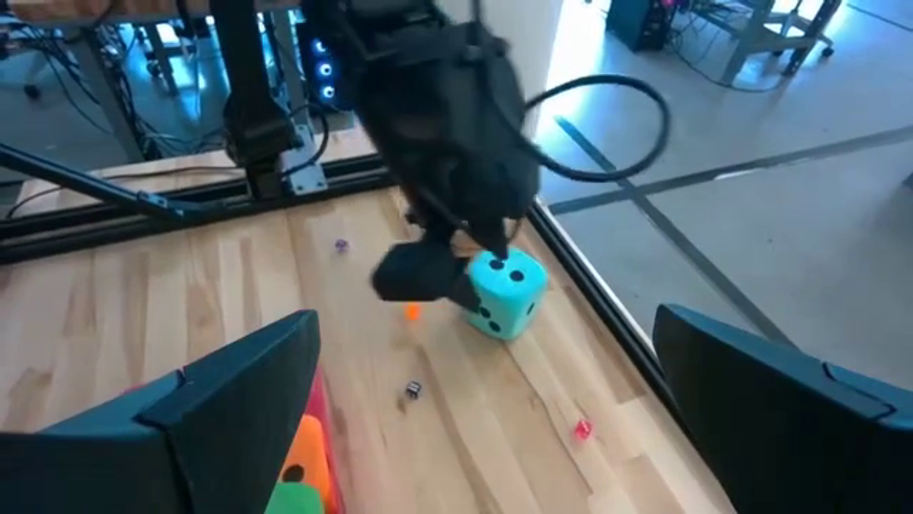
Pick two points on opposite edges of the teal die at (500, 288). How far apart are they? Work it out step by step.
True size ≈ 10.7 cm
Edge pixels: (480, 330), (520, 250)
Apparent size = √((520 - 480)² + (330 - 250)²) = 89 px
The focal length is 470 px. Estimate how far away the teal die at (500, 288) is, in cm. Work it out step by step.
Depth = focal length × true size / apparent size = 470 × 10.7 / 89 = 56.5 cm
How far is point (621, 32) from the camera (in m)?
3.45
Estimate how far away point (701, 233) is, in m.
2.01
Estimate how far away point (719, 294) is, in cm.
177.1
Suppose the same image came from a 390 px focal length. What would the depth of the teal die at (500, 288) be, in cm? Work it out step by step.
Depth = focal length × true size / apparent size = 390 × 10.7 / 89 = 46.9 cm
